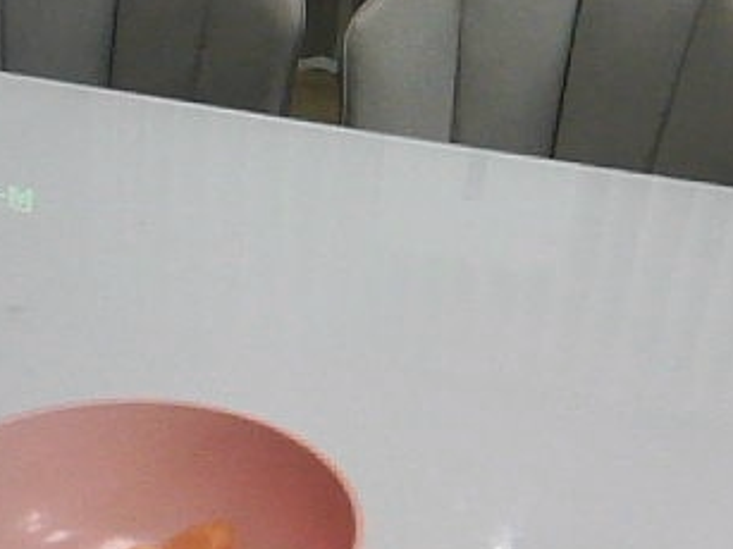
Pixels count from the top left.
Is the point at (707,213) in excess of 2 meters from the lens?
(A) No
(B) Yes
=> A
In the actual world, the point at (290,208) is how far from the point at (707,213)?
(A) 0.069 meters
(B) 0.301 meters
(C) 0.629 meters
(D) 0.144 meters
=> B
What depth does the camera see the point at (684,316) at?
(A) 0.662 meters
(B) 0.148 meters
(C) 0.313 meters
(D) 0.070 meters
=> A
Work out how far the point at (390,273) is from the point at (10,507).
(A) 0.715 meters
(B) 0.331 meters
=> B
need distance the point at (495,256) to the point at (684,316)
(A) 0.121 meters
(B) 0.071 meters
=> A
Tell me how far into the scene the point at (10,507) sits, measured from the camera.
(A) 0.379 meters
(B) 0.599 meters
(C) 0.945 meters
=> A
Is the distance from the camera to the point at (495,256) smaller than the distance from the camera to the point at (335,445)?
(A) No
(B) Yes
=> A
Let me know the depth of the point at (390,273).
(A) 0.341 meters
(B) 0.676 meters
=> B
